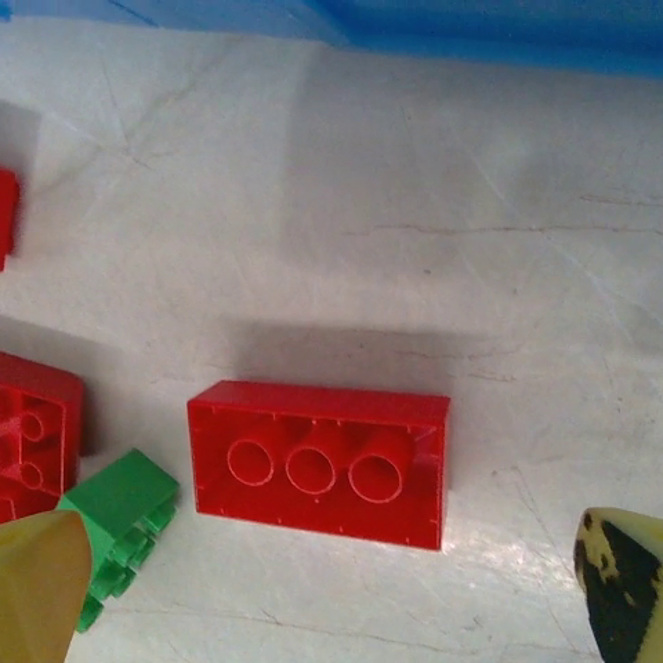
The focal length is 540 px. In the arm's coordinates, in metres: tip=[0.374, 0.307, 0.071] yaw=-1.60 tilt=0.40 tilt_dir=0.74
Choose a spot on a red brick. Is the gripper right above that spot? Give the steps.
Red brick: pixel (319, 463)
Where the gripper would land: (371, 462)
Gap right in the image ~ -0.014 m
Gap up in the image ~ -0.003 m
Image right, in the arm's axes = (cos(yaw), sin(yaw)) = (cos(-1.60), sin(-1.60)) = (-0.029, -1.000)
Image up, in the arm's axes = (-sin(yaw), cos(yaw)) = (1.000, -0.029)
Move = gap right * image right + gap up * image up = -0.014 * (-0.029, -1.000) + (-0.003) * (1.000, -0.029) = (-0.003, 0.014) m
Target = tip + move = (0.374, 0.307) + (-0.003, 0.014) = (0.371, 0.321) m
Length of the move = sqrt((-0.003)**2 + 0.014**2) = 0.014 m
Lined up (within 0.02 m)? 0.014 < 0.02, so yes
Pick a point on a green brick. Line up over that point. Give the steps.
Green brick: pixel (122, 532)
Where the gripper would land: (371, 462)
Gap right in the image ~ -0.068 m
Gap up in the image ~ -0.027 m
Image right, in the arm's axes = (cos(yaw), sin(yaw)) = (cos(-1.60), sin(-1.60)) = (-0.029, -1.000)
Image up, in the arm's axes = (-sin(yaw), cos(yaw)) = (1.000, -0.029)
Move = gap right * image right + gap up * image up = -0.068 * (-0.029, -1.000) + (-0.027) * (1.000, -0.029) = (-0.025, 0.069) m
Target = tip + move = (0.374, 0.307) + (-0.025, 0.069) = (0.349, 0.376) m
Length of the move = sqrt((-0.025)**2 + 0.069**2) = 0.073 m
Lined up already (within 0.02 m)? 0.073 >= 0.02, so no
